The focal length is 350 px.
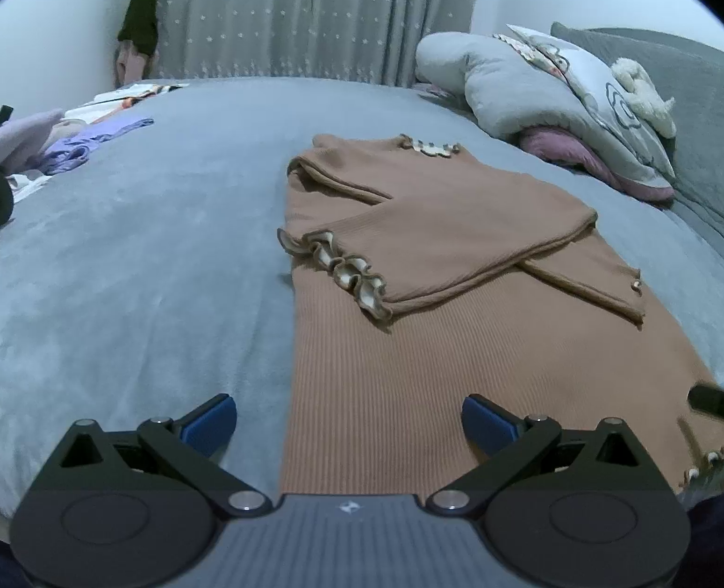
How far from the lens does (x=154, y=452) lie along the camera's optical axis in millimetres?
70

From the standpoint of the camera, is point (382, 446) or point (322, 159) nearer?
point (382, 446)

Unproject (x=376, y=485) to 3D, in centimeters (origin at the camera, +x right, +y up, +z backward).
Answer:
(0.6, -6.7, -10.9)

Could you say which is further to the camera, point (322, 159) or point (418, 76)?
point (418, 76)

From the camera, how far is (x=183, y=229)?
0.792 ft

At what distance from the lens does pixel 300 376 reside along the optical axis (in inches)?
5.44

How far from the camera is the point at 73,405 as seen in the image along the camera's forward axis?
116mm

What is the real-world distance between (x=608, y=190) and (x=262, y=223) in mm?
757

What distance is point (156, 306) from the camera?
0.574 feet

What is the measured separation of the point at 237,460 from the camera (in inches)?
4.70

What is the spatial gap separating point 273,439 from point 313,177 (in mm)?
241

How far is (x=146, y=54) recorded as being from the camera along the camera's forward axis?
159.7 cm

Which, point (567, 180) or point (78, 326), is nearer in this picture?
point (78, 326)

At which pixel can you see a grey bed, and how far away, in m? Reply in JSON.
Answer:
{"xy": [125, 274], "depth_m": 0.192}

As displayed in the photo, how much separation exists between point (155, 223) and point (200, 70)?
254.4 cm

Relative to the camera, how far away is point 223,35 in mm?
1824

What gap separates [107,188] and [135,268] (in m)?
0.184

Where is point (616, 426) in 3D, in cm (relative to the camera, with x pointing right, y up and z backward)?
(7.4, -3.7, -7.5)

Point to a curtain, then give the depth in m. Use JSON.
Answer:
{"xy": [287, 36], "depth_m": 1.905}
